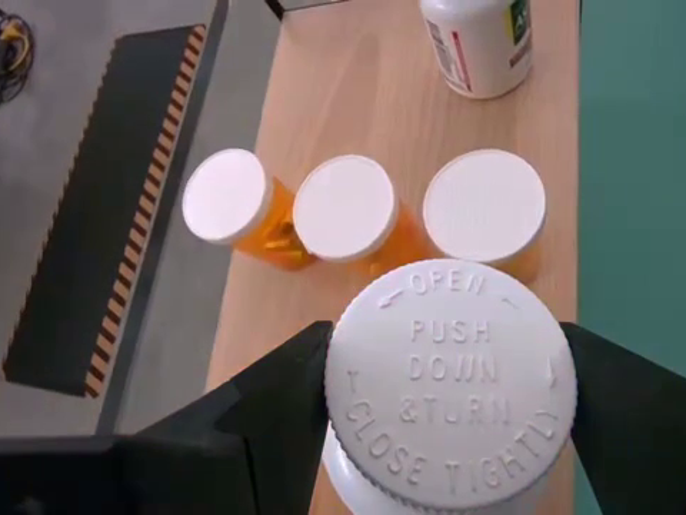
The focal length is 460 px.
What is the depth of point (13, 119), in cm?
214.9
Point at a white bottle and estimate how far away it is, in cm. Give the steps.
Position in the image: (478, 42)
Endpoints: (435, 49), (532, 49)
Size in the image = 532 − 435 = 97 px
Real size ≈ 5.0 cm
Distance from the camera = focal length × real size / size in the image = 460 × 5.0 / 97 = 23.7 cm
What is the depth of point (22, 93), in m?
2.183
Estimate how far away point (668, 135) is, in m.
0.365
